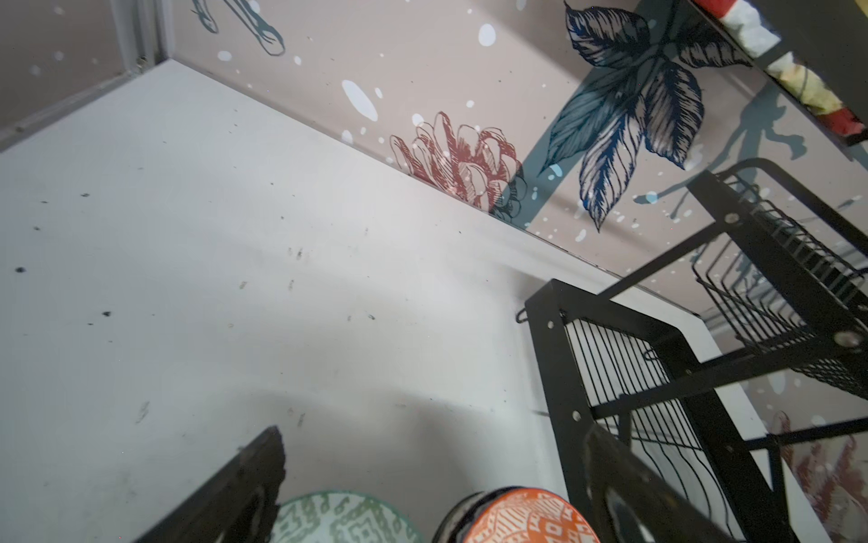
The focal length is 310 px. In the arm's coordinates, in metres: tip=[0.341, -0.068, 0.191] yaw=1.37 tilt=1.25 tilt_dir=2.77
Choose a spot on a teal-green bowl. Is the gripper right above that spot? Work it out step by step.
Teal-green bowl: at (337, 521)
Going straight down, the gripper lands at: (351, 484)
Offset right in the image ≈ -0.003 m
Offset up in the image ≈ -0.013 m
Image right, in the arm's axes = (cos(yaw), sin(yaw)) = (cos(1.37), sin(1.37)) = (0.199, 0.980)
Image up, in the arm's axes = (-sin(yaw), cos(yaw)) = (-0.980, 0.199)
Move = offset right × image right + offset up × image up = -0.003 × (0.199, 0.980) + (-0.013) × (-0.980, 0.199) = (0.012, -0.006) m
Goal = tip + move = (0.341, -0.068) + (0.012, -0.006) = (0.353, -0.074) m
Length of the move = √(0.012² + (-0.006)²) = 0.013 m
Lined up (within 0.02 m)? 0.013 < 0.02, so yes
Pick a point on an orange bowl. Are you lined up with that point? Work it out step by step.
Orange bowl: at (525, 518)
Going straight down, the gripper lands at: (351, 484)
Offset right in the image ≈ 0.099 m
Offset up in the image ≈ -0.009 m
Image right, in the arm's axes = (cos(yaw), sin(yaw)) = (cos(1.37), sin(1.37)) = (0.199, 0.980)
Image up, in the arm's axes = (-sin(yaw), cos(yaw)) = (-0.980, 0.199)
Move = offset right × image right + offset up × image up = 0.099 × (0.199, 0.980) + (-0.009) × (-0.980, 0.199) = (0.029, 0.095) m
Goal = tip + move = (0.341, -0.068) + (0.029, 0.095) = (0.370, 0.027) m
Length of the move = √(0.029² + 0.095²) = 0.099 m
Lined up (within 0.02 m)? 0.099 ≥ 0.02, so no
